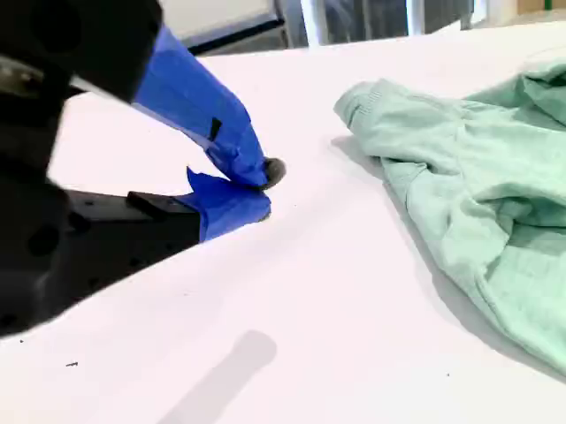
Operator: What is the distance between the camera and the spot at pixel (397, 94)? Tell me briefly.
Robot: Roughly 18.3 cm.
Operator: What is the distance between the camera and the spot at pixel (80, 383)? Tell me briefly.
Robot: Roughly 12.9 cm.
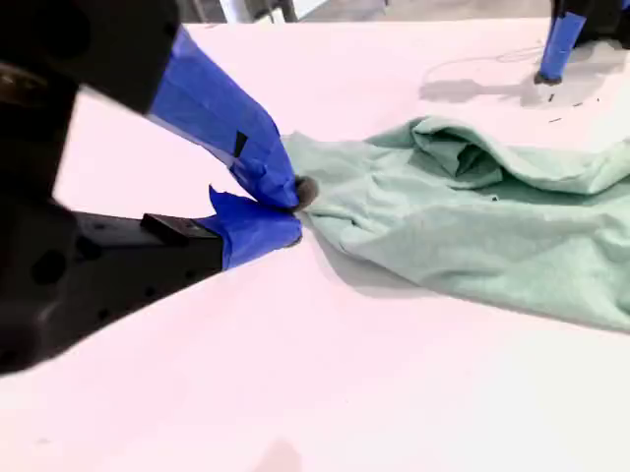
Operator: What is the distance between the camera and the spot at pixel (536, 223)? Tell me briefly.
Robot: Roughly 15.1 cm.
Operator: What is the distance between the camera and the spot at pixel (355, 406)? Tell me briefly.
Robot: Roughly 15.2 cm.
